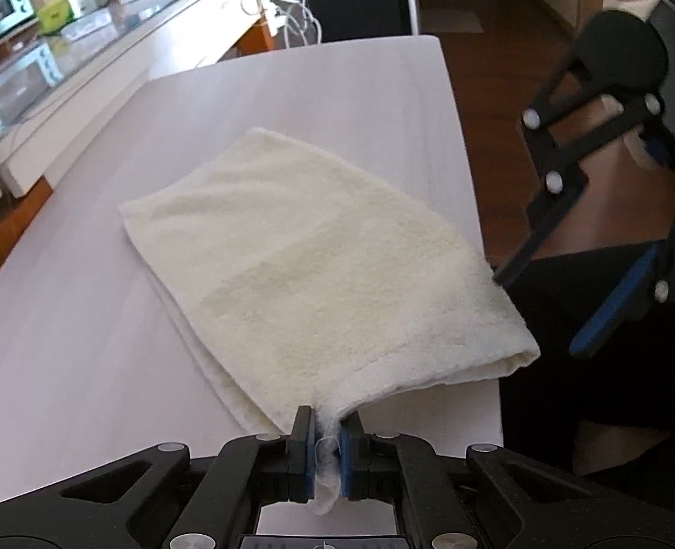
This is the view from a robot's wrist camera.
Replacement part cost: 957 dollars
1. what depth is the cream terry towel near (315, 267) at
9 inches
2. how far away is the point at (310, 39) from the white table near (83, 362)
45 inches
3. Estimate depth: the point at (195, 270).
10 inches
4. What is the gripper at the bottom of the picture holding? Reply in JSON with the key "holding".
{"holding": "corner of a cream towel"}
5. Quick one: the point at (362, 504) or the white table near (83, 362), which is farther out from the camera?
the white table near (83, 362)
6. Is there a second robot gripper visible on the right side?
Yes, part of another gripper can be seen on the right.
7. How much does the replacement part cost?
957 dollars
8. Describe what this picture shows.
A black robot gripper pinches the corner of a folded cream towel on a pale table, with another gripper close by on the right.
